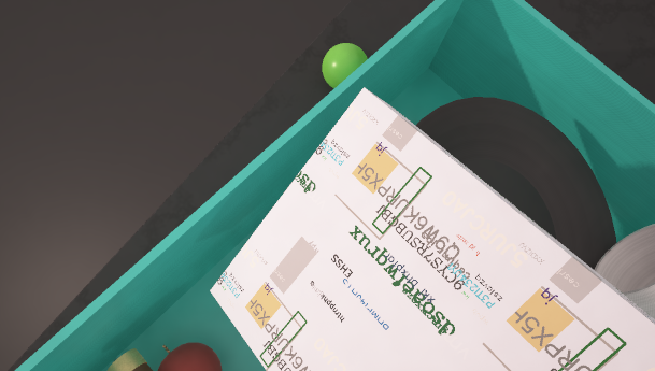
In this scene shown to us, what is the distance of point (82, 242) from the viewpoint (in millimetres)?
1345

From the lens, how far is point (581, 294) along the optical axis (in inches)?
9.70

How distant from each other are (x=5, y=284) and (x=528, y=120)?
4.677ft

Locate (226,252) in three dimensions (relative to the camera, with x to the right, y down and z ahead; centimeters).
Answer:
(-11.1, 7.4, 51.0)

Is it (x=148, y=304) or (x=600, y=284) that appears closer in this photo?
(x=600, y=284)

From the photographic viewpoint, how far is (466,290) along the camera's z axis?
275mm

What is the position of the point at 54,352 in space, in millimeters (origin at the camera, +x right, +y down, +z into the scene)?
(-198, 121, 331)

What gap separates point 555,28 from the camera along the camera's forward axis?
17.40 inches

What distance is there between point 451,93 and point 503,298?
15.36 inches

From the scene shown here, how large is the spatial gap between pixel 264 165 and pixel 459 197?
0.169 metres

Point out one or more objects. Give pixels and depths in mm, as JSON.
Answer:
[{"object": "ball", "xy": [342, 62], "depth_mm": 548}]

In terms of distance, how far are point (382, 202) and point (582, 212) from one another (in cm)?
26.6

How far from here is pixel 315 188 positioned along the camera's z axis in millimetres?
334

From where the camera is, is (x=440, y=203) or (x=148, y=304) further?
(x=148, y=304)

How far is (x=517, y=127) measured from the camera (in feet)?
1.496

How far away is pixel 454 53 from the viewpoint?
55.8cm

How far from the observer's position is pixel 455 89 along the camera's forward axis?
60.4cm
